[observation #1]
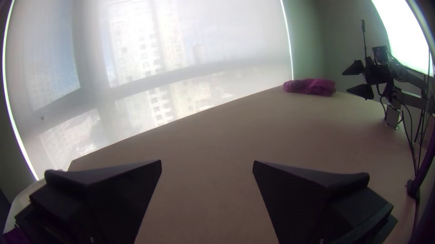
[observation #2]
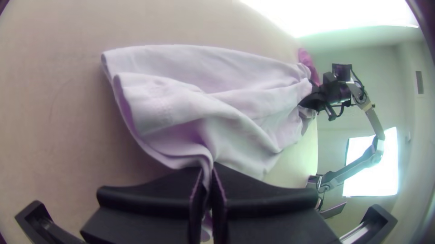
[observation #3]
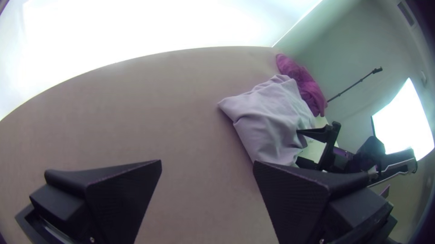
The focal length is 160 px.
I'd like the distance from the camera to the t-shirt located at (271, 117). The distance from the camera to the t-shirt located at (271, 117) comes out to 26.9 cm.
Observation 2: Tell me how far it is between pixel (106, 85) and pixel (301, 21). Pixel (106, 85) and pixel (301, 21) are 99.4 cm apart.
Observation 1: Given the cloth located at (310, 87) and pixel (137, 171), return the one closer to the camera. Comparing how far the cloth located at (310, 87) and pixel (137, 171) are from the camera, the nearer is pixel (137, 171).
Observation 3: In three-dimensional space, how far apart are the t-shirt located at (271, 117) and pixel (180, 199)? As the crow flies, the t-shirt located at (271, 117) to pixel (180, 199) is 20.9 cm.
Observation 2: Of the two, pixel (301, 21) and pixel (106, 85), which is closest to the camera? Pixel (301, 21) and pixel (106, 85) differ in depth, and the closer of them is pixel (106, 85).
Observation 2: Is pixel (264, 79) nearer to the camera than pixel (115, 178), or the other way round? Checking pixel (115, 178) against pixel (264, 79), the one with less depth is pixel (115, 178).
